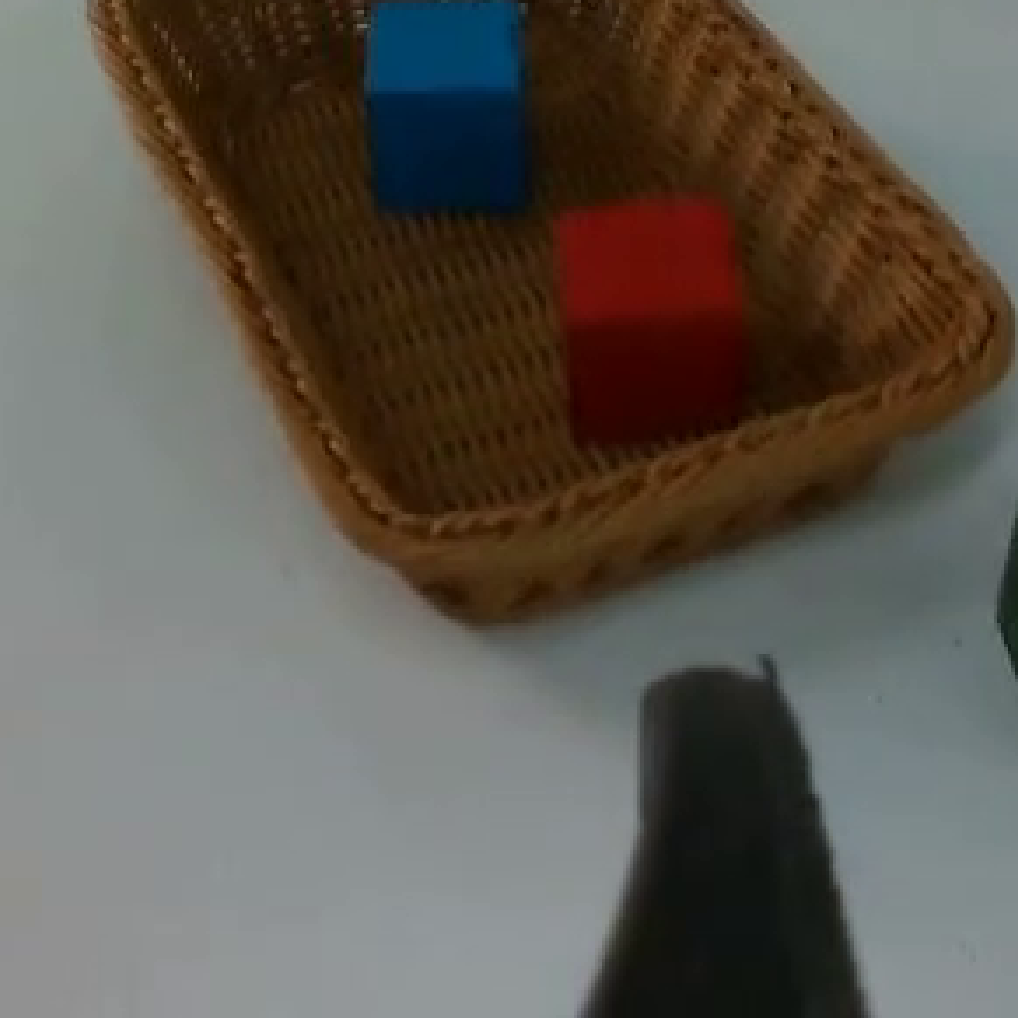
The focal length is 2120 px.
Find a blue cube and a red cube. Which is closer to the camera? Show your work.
Blue cube: at (446, 71), depth ≈ 66.7 cm
Red cube: at (648, 267), depth ≈ 59.6 cm
Comparison: 59.6 < 66.7
Closer: red cube
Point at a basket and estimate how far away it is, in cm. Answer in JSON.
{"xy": [400, 334], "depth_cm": 65.5}
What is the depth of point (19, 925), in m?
0.52
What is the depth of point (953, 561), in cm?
59.3
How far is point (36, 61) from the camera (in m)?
0.79
